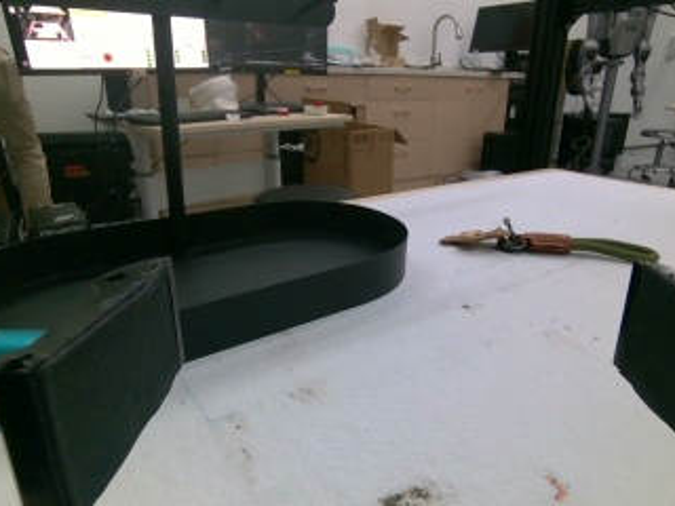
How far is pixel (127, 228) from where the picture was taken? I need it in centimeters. 34.8 centimeters
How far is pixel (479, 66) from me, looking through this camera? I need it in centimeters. 340.7 centimeters
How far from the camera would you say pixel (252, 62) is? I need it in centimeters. 186.1 centimeters
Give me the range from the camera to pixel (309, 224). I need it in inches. 16.3 inches
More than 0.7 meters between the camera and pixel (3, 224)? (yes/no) yes
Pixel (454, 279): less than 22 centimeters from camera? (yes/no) no
